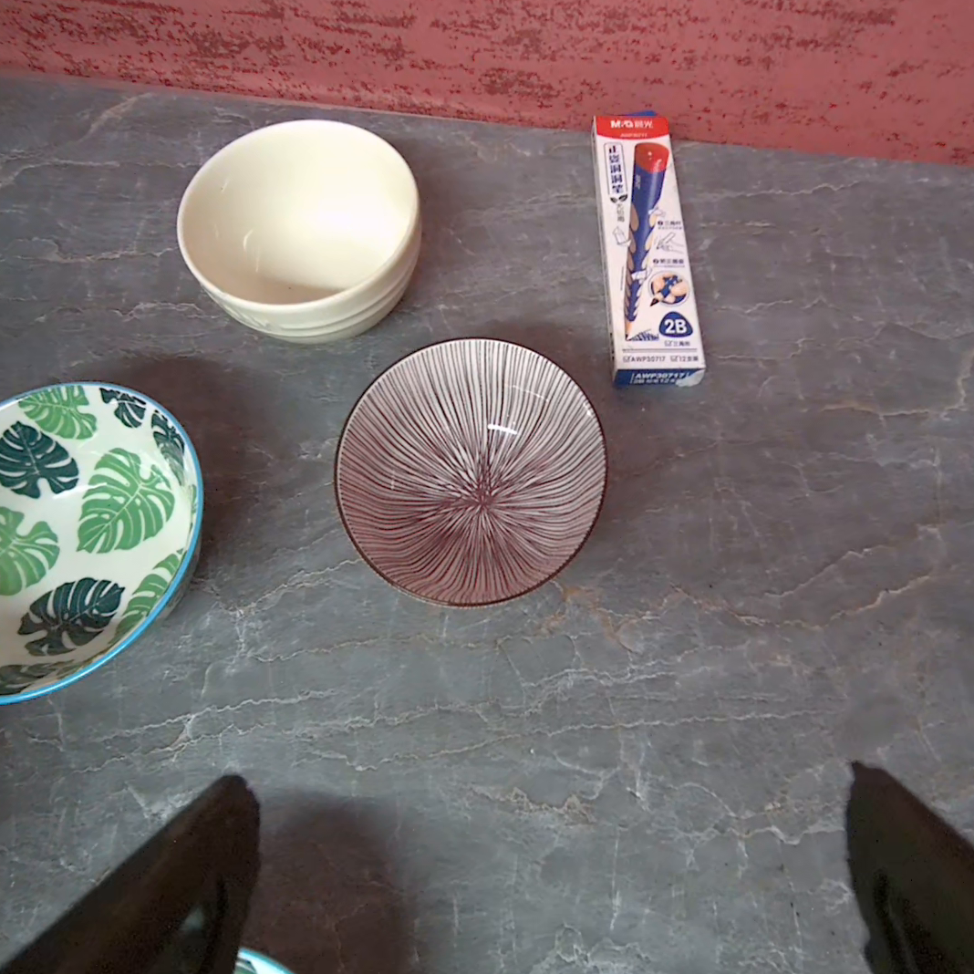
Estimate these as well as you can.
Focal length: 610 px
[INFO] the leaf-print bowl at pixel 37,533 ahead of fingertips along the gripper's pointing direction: 6.8 in
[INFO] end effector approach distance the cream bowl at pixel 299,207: 11.8 in
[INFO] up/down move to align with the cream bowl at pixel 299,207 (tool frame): 2.1 in up
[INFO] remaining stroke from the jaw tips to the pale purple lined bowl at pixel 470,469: 8.2 in
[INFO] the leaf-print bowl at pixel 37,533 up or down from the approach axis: down
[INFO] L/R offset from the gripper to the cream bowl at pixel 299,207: 5.4 in left
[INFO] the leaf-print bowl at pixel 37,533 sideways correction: 9.2 in left
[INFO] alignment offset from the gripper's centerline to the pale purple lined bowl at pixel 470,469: 1.5 in left and 2.0 in down
